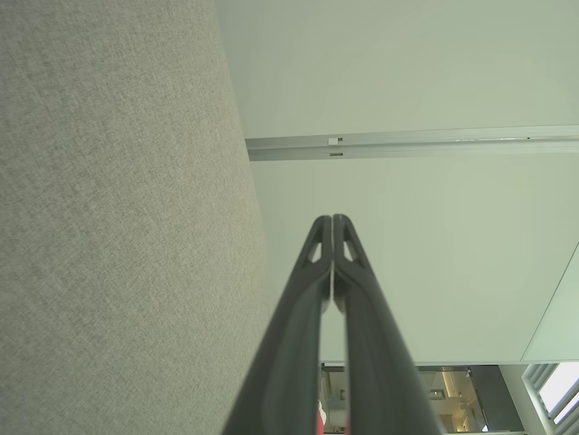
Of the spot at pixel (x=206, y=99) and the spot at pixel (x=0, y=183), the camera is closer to the spot at pixel (x=0, y=183).
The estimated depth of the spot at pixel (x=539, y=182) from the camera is 27.8 inches.
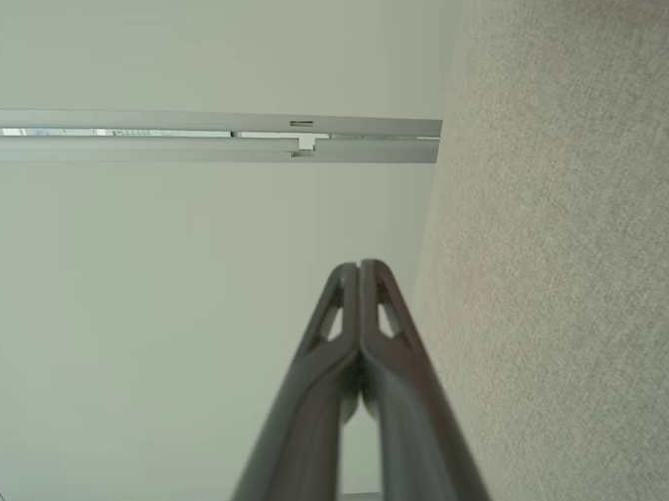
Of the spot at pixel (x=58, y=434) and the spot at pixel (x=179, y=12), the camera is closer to the spot at pixel (x=179, y=12).
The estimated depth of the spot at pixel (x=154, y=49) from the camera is 27.1 inches.
